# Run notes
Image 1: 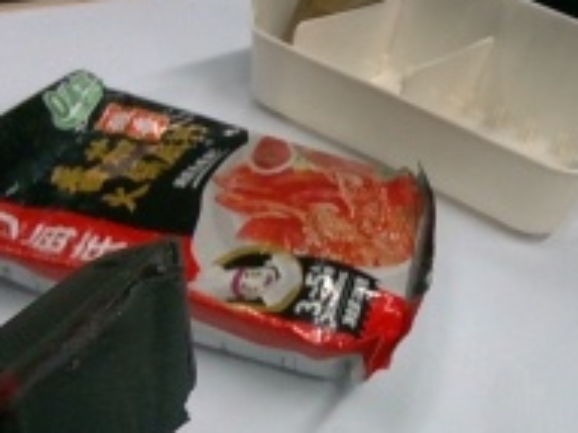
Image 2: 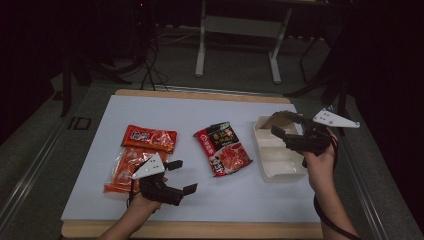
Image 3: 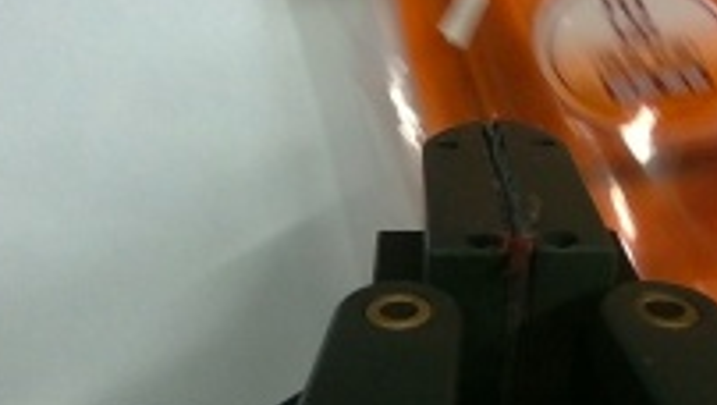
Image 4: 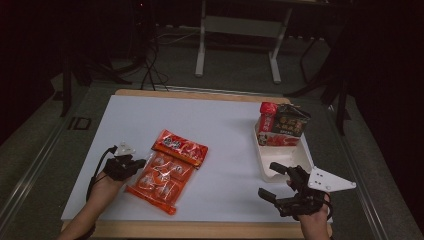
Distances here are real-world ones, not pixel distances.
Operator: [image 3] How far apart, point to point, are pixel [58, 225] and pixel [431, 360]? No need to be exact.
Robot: Approximately 4 inches.
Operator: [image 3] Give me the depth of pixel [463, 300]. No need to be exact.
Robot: Approximately 3 inches.
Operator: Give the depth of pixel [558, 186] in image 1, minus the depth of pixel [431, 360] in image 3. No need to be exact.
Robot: 10 inches.
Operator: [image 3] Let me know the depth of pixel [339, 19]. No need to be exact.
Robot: Approximately 6 inches.
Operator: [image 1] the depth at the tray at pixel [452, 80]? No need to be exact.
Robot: Approximately 16 inches.
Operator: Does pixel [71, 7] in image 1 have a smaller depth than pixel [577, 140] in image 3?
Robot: No.
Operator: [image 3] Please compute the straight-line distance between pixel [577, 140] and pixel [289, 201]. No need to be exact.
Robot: Approximately 2 inches.
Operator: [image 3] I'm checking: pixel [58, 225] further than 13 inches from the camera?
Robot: No.
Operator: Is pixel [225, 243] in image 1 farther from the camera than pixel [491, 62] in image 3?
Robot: Yes.
